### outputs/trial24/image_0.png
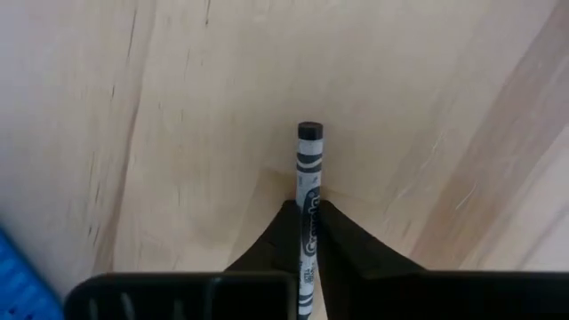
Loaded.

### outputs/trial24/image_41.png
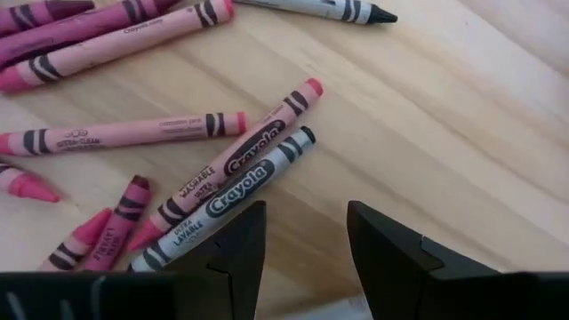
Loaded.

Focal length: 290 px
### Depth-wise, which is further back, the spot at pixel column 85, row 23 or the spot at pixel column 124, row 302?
The spot at pixel column 85, row 23.

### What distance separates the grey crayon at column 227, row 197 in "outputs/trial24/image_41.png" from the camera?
Around 10.4 centimeters.

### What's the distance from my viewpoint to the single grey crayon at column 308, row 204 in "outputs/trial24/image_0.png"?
Around 9.5 centimeters.

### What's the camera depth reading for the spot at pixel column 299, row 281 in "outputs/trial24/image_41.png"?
Around 10.9 centimeters.

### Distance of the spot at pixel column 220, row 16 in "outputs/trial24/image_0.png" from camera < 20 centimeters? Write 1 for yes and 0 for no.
1

